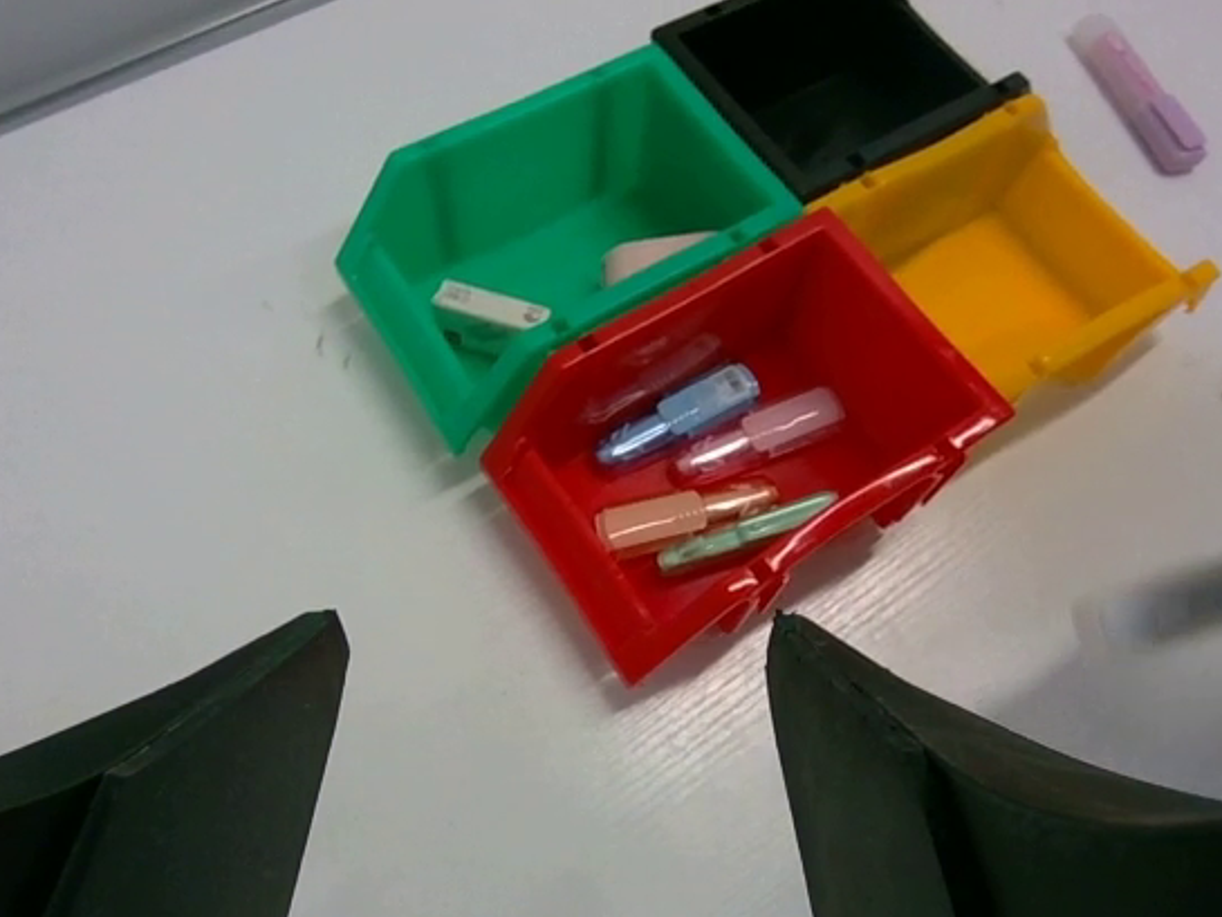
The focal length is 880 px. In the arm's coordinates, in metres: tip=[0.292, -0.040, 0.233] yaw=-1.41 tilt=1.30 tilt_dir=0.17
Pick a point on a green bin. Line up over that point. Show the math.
Green bin: pixel (402, 265)
Where the gripper would land: (577, 806)
Error right in the image ≈ -0.085 m
Error up in the image ≈ 0.252 m
Image right, in the arm's axes = (cos(yaw), sin(yaw)) = (cos(-1.41), sin(-1.41)) = (0.160, -0.987)
Image up, in the arm's axes = (-sin(yaw), cos(yaw)) = (0.987, 0.160)
Move = error right * image right + error up * image up = -0.085 * (0.160, -0.987) + 0.252 * (0.987, 0.160) = (0.235, 0.124) m
New position = tip + move = (0.292, -0.040) + (0.235, 0.124) = (0.527, 0.084) m
Distance to move = sqrt(0.235^2 + 0.124^2) = 0.266 m
Lined up before the move (within 0.02 m)? 0.266 >= 0.02, so no
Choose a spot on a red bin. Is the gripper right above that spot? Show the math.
Red bin: pixel (646, 626)
Where the gripper would land: (577, 806)
Error right in the image ≈ 0.028 m
Error up in the image ≈ 0.061 m
Image right, in the arm's axes = (cos(yaw), sin(yaw)) = (cos(-1.41), sin(-1.41)) = (0.160, -0.987)
Image up, in the arm's axes = (-sin(yaw), cos(yaw)) = (0.987, 0.160)
Move = error right * image right + error up * image up = 0.028 * (0.160, -0.987) + 0.061 * (0.987, 0.160) = (0.065, -0.018) m
New position = tip + move = (0.292, -0.040) + (0.065, -0.018) = (0.357, -0.058) m
Distance to move = sqrt(0.065^2 + (-0.018)^2) = 0.067 m
Lined up (within 0.02 m)? 0.067 >= 0.02, so no
